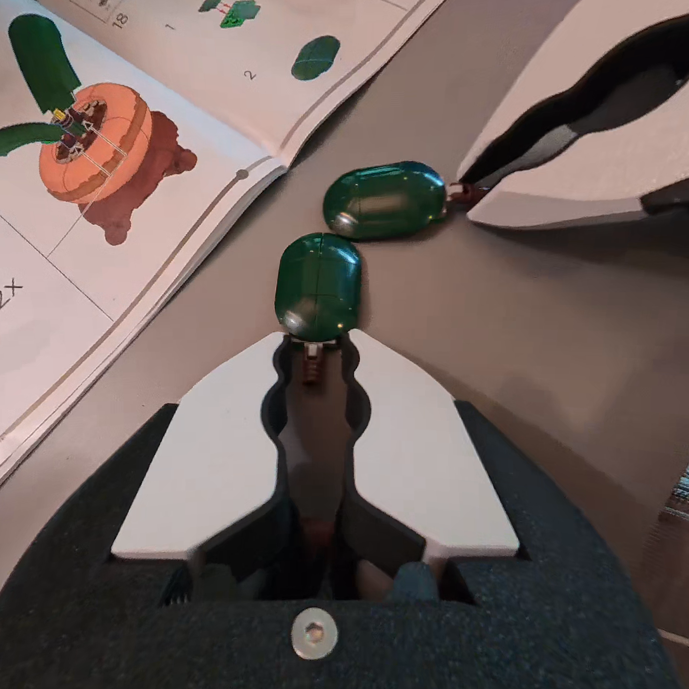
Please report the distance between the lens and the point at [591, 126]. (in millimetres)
162 mm
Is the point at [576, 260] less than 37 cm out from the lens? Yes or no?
yes
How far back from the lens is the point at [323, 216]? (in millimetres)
164 mm
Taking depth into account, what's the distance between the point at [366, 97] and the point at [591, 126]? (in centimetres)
9.1 cm
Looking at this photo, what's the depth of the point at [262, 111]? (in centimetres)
17.5 cm
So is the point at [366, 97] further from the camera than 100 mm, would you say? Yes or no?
yes
